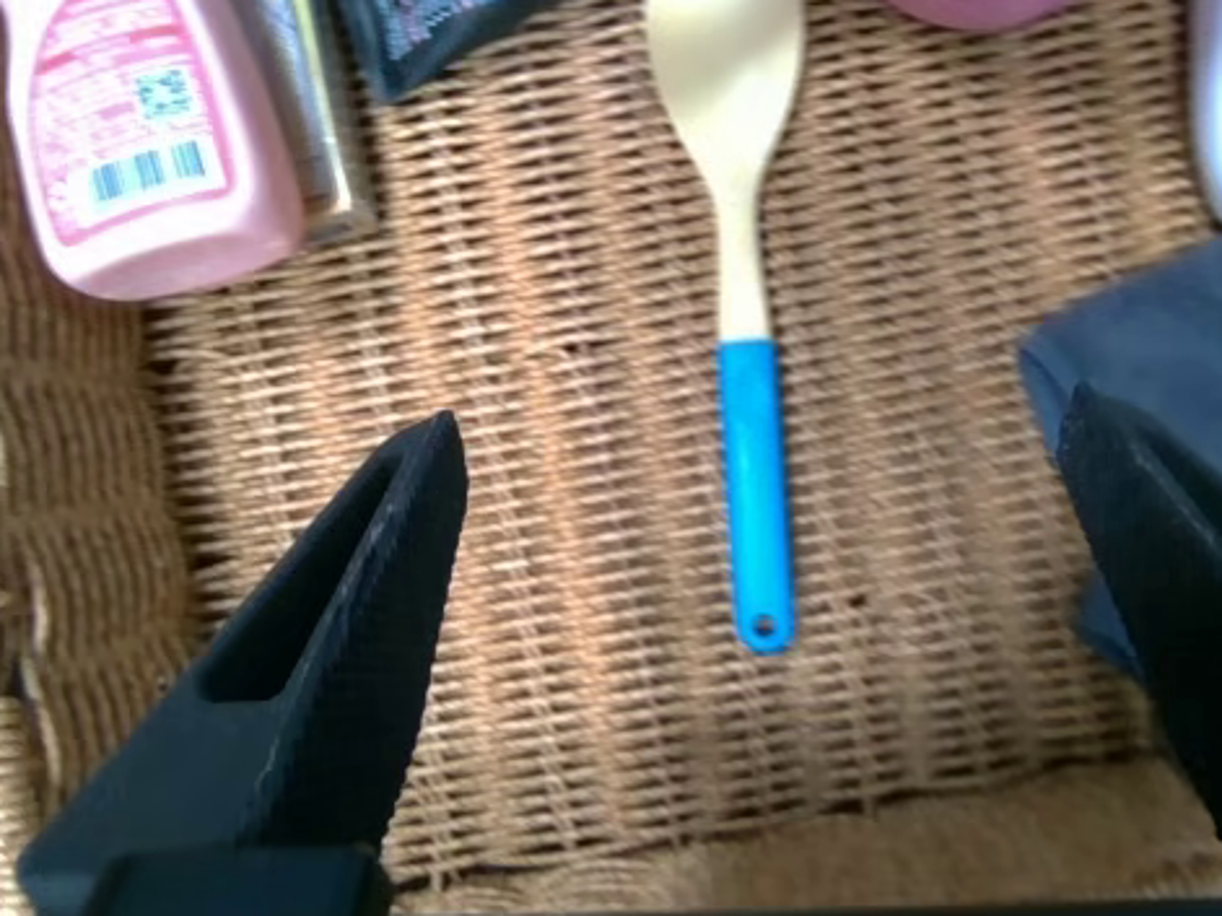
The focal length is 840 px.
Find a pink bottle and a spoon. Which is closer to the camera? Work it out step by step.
Pink bottle: at (141, 136), depth ~ 17.4 cm
Spoon: at (748, 382), depth ~ 21.2 cm
Depths: 17.4 < 21.2
Answer: pink bottle
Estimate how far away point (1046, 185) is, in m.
0.225
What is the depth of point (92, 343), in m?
0.204
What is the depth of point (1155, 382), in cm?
21.0
